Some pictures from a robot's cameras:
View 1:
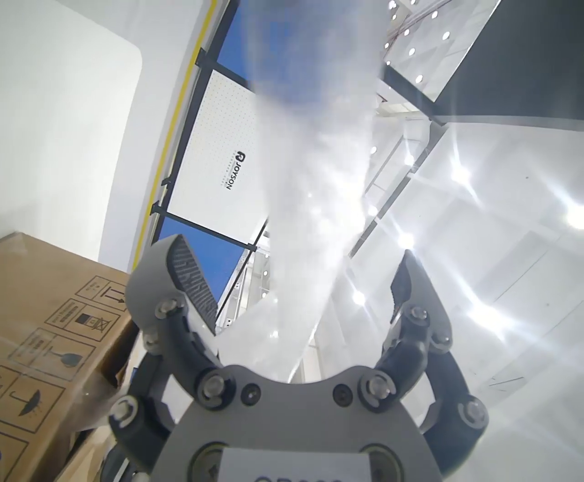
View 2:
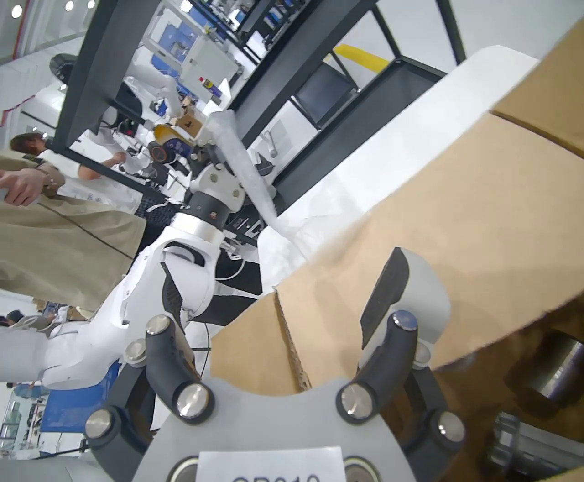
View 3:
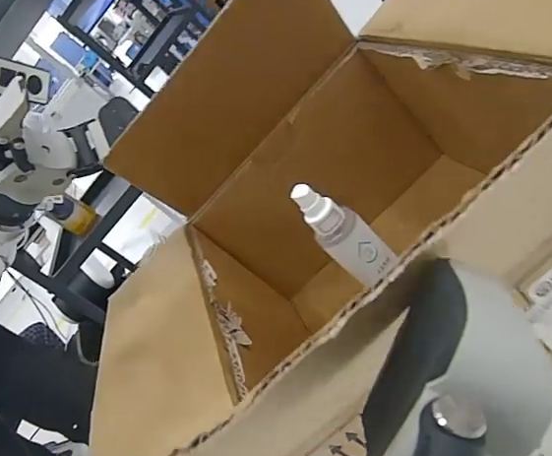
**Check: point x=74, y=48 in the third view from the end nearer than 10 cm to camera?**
No.

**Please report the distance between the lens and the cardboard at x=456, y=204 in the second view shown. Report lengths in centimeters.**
14 cm.

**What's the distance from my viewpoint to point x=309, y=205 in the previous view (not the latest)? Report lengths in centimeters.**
49 cm.

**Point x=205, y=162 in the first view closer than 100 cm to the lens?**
No.

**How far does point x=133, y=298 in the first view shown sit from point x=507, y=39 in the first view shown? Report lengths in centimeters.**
55 cm.

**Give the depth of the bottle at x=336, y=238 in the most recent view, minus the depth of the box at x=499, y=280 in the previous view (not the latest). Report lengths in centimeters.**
28 cm.

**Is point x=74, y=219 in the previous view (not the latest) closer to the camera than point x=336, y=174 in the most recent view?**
No.

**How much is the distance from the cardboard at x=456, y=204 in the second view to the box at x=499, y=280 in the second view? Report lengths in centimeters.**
5 cm.

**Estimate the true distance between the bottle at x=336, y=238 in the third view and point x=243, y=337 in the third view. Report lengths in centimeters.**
11 cm.

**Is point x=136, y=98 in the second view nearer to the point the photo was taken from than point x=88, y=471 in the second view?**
No.

